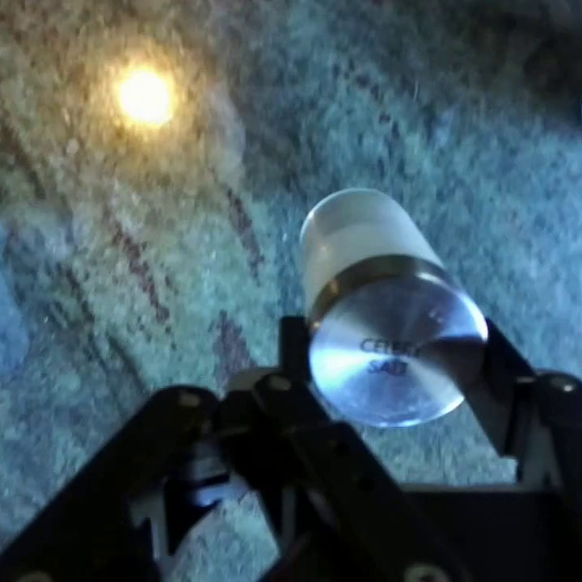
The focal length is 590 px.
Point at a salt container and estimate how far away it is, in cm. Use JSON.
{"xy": [374, 229], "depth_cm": 17.3}
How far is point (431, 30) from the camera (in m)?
0.244
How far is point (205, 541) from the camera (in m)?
0.387
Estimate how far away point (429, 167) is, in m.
0.268
